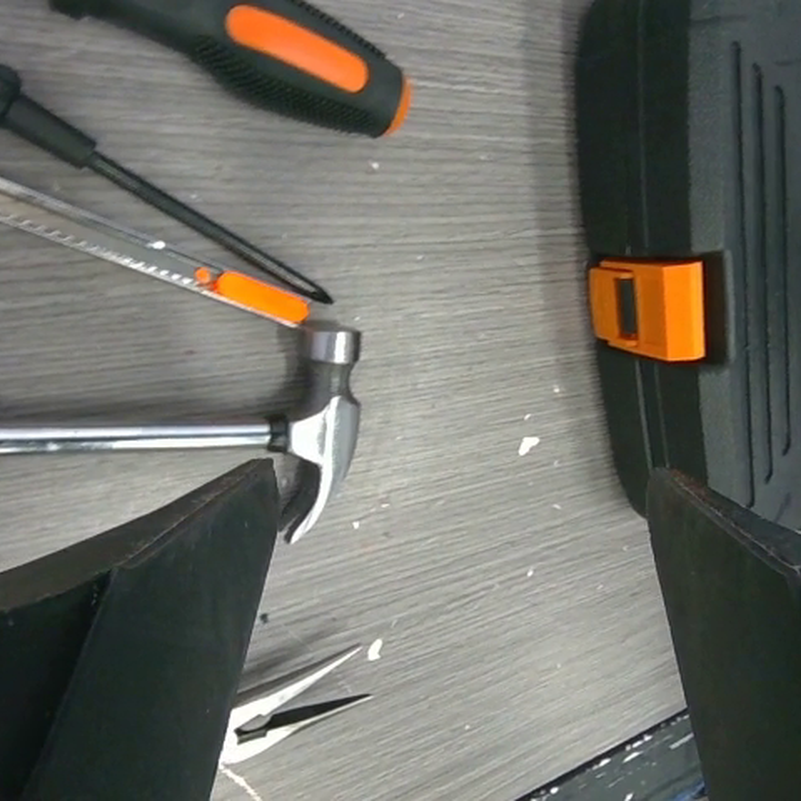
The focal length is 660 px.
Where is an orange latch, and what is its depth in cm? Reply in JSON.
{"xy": [646, 304], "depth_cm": 25.2}
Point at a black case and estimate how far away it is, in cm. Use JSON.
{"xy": [743, 124], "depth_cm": 22.6}
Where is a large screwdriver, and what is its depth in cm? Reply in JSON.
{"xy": [279, 54], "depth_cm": 17.4}
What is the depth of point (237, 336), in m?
0.21
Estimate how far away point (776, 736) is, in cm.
8.7
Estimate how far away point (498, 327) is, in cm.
26.7
